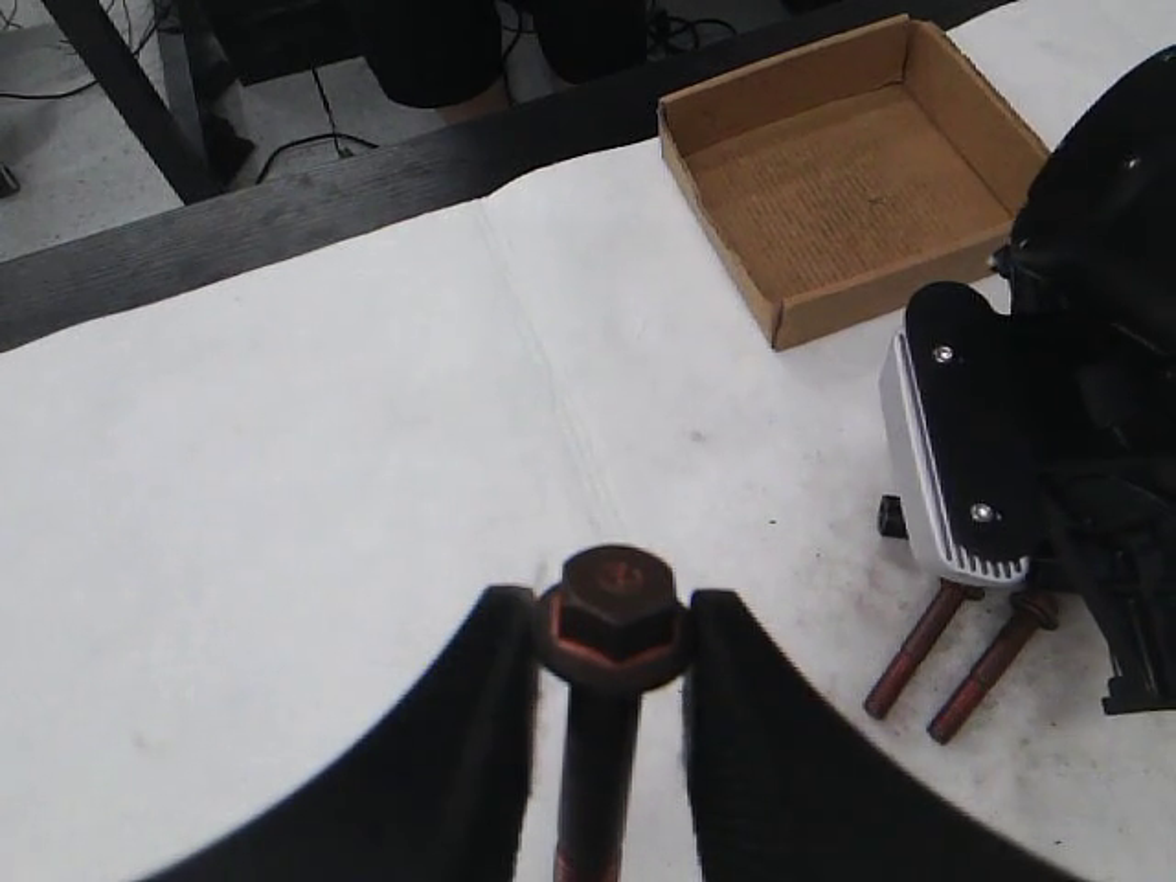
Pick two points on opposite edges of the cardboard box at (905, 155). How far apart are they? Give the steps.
Physical size ≈ 16.8 cm
Edge pixels: (705, 231), (1017, 114)
Size in the image = √((1017 - 705)² + (231 - 114)²) = 333 px
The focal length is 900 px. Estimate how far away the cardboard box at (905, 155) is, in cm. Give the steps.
Depth = focal length · physical size / size in the image = 900 · 16.8 / 333 = 45.4 cm
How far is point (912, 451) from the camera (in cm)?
24.5
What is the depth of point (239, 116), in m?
1.616
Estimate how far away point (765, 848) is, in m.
0.073
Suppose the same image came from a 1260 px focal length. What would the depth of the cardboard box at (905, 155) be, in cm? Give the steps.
Depth = focal length · physical size / size in the image = 1260 · 16.8 / 333 = 63.6 cm
